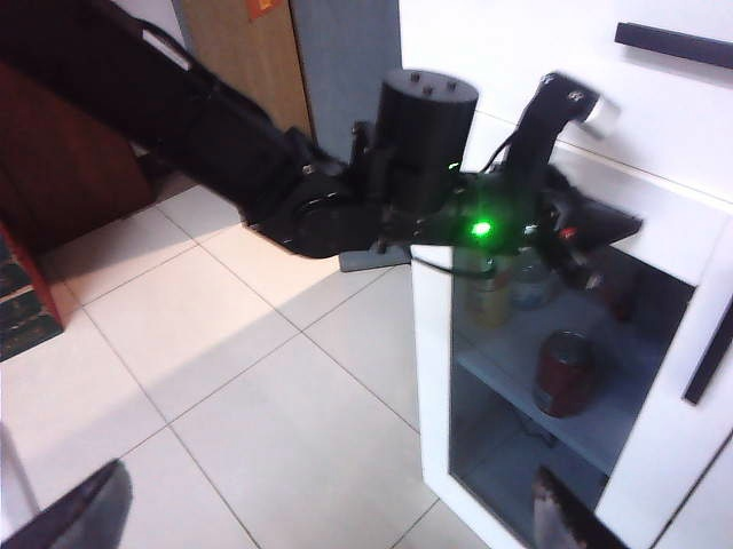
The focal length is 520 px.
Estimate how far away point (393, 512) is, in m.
1.108
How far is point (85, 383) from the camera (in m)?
1.396
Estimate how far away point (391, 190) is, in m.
0.342
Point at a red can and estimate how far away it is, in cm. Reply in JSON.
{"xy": [564, 371], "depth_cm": 63.3}
